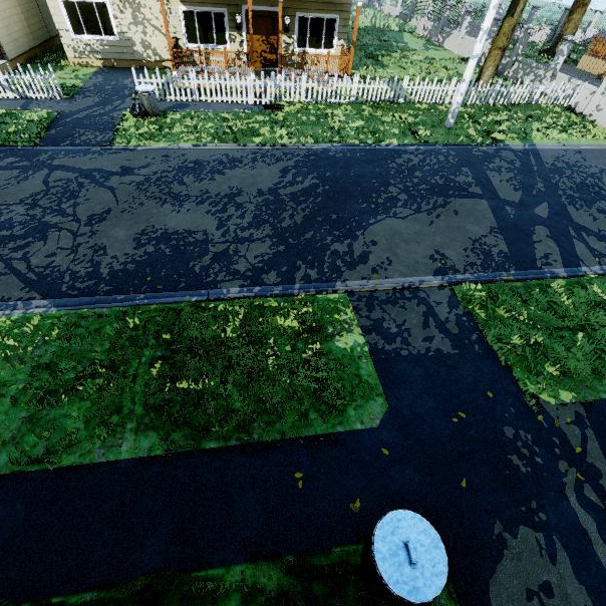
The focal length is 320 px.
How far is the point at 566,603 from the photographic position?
3.48 meters

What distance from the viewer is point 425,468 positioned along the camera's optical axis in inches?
169

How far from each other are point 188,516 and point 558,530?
14.5 ft

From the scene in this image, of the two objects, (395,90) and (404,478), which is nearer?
(404,478)

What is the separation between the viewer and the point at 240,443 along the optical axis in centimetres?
432

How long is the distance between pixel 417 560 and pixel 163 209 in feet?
27.2

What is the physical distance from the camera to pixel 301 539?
368 cm

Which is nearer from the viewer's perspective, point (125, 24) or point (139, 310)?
point (139, 310)

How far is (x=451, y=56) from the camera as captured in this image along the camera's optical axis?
22.6 meters

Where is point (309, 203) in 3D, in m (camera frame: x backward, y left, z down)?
(-8.68, -0.17, -2.71)

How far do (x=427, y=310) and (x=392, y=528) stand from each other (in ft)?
13.5

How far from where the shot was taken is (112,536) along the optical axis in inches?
140

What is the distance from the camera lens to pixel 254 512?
12.5 ft

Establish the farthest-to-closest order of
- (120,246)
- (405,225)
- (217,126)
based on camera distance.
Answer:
(217,126) → (405,225) → (120,246)

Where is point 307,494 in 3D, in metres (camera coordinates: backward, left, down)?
(-3.99, -0.05, 2.36)

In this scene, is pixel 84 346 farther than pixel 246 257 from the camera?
No

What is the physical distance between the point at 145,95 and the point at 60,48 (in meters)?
10.9

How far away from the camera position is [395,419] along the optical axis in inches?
185

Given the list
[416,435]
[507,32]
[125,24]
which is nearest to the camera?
[416,435]

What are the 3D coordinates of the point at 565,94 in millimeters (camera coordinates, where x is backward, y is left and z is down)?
(-16136, -12995, -10334)

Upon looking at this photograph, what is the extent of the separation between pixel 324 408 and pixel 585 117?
19411 millimetres

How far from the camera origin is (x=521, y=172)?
35.9ft

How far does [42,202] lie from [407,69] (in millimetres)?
20022
